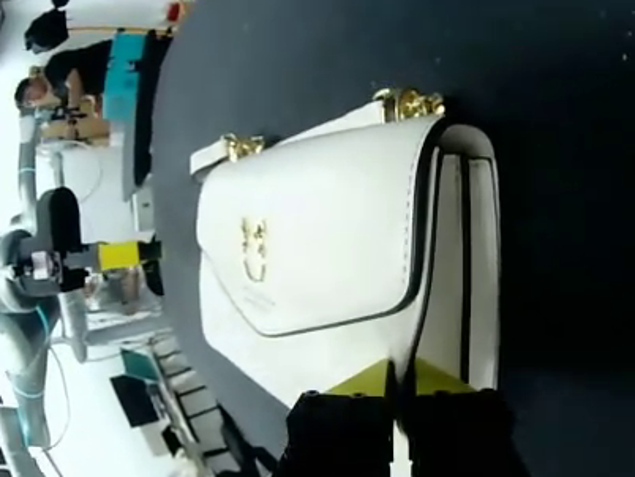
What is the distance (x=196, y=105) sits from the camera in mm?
412

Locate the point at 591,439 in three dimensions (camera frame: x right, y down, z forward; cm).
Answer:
(10.2, 8.4, 8.2)

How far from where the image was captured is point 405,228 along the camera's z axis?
0.085 meters

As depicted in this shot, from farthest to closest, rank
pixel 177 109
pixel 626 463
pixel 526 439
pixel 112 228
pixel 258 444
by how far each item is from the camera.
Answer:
1. pixel 112 228
2. pixel 177 109
3. pixel 258 444
4. pixel 526 439
5. pixel 626 463

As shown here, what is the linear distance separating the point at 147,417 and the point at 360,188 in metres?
3.612

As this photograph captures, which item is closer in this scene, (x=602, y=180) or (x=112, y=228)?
(x=602, y=180)

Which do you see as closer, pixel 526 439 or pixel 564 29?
pixel 564 29

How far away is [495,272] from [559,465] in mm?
100

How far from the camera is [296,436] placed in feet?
0.231

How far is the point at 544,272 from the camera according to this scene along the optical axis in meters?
0.099

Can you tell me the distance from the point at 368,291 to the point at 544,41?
0.109m

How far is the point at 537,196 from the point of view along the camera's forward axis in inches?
3.87

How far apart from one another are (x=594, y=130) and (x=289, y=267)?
12.0 cm

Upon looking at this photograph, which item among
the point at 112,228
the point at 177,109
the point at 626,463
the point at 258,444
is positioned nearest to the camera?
the point at 626,463

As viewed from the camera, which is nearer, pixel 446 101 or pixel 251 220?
pixel 446 101

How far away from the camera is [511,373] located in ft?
0.369

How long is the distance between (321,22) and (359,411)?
21.4 centimetres

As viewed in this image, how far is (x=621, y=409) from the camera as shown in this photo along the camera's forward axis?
2.86 inches

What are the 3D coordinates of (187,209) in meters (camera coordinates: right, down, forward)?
(-0.194, -0.041, 0.468)

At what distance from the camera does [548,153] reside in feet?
0.303

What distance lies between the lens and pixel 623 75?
0.211ft

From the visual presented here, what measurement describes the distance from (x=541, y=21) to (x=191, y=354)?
71.4cm

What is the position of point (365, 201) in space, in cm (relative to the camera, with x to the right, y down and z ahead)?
(1.4, -1.1, 9.5)
